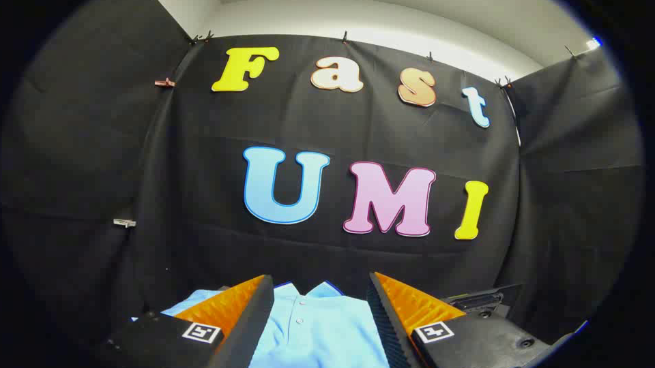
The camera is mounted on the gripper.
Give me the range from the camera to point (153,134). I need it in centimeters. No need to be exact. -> 64 cm
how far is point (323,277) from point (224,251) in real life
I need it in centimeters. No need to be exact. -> 40 cm
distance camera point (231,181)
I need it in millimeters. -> 765 mm
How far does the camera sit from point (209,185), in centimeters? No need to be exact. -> 75 cm
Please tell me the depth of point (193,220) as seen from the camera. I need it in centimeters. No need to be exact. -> 74 cm
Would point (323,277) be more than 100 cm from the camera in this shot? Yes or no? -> No
